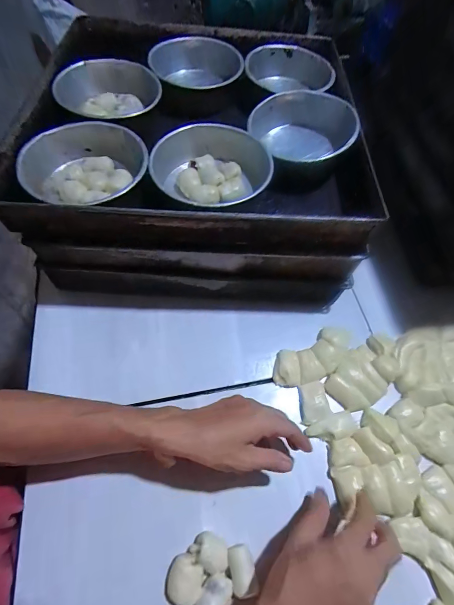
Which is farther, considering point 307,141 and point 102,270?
point 307,141

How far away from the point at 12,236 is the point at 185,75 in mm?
778

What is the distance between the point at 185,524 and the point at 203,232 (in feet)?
1.194

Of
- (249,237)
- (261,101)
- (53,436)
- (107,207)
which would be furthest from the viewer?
(261,101)

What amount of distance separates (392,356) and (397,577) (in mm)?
250

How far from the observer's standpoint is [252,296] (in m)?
0.472

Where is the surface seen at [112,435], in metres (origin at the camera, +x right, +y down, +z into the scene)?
(-0.112, 0.131, 0.302)

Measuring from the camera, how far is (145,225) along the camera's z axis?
1.220 feet

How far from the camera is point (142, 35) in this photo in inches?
23.00

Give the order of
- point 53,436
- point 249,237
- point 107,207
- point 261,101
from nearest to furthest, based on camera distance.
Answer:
point 53,436
point 107,207
point 249,237
point 261,101

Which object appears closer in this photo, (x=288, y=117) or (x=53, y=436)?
(x=53, y=436)

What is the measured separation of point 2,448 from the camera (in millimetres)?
289

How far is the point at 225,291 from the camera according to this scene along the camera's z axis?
1.523 ft

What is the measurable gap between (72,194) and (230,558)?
0.472m

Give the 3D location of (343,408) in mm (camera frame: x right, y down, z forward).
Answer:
(155, 142, 411)

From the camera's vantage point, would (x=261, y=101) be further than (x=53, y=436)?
Yes

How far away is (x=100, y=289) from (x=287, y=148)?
1.221 ft

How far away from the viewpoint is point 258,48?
0.563 m

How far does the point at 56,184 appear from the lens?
419 millimetres

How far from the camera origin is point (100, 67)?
19.42 inches

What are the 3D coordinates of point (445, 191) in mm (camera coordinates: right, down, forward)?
(345, -176, 485)

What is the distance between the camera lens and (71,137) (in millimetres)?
432

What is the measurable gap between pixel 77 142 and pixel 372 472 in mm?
585
